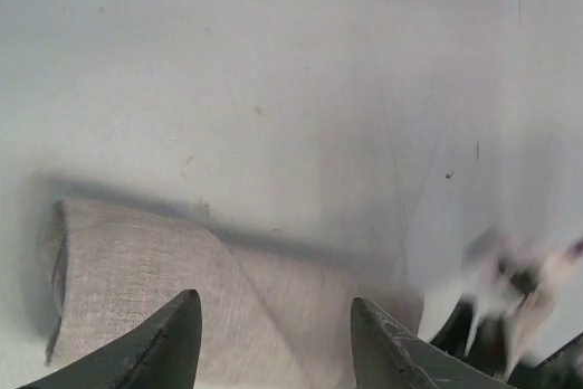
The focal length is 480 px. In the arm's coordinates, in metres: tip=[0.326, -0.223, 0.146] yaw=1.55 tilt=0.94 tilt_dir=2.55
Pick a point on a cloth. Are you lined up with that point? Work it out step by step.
Cloth: pixel (126, 256)
Going straight down, the gripper lands at: (133, 259)
Error right in the picture ≈ -0.004 m
Error up in the picture ≈ 0.002 m
Picture right, in the arm's axes = (cos(yaw), sin(yaw)) = (cos(1.55), sin(1.55)) = (0.021, 1.000)
Picture up, in the arm's axes = (-sin(yaw), cos(yaw)) = (-1.000, 0.021)
Move = error right × picture right + error up × picture up = -0.004 × (0.021, 1.000) + 0.002 × (-1.000, 0.021) = (-0.002, -0.004) m
Target = tip + move = (0.326, -0.223) + (-0.002, -0.004) = (0.324, -0.227) m
Length of the move = √((-0.002)² + (-0.004)²) = 0.004 m
Lined up (within 0.02 m)? 0.004 < 0.02, so yes
